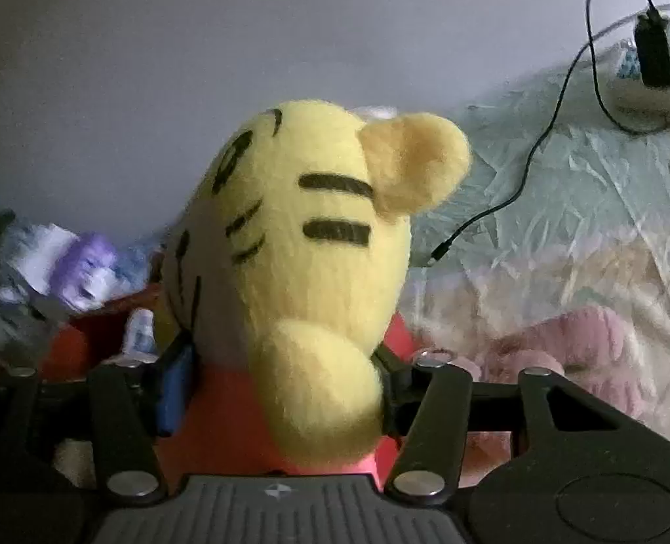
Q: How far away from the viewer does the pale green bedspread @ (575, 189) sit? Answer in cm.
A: 40.3 cm
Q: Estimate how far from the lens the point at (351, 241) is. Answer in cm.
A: 10.3 cm
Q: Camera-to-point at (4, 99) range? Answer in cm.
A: 65.4 cm
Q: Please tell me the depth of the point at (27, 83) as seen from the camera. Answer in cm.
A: 62.8 cm
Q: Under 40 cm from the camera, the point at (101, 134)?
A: no
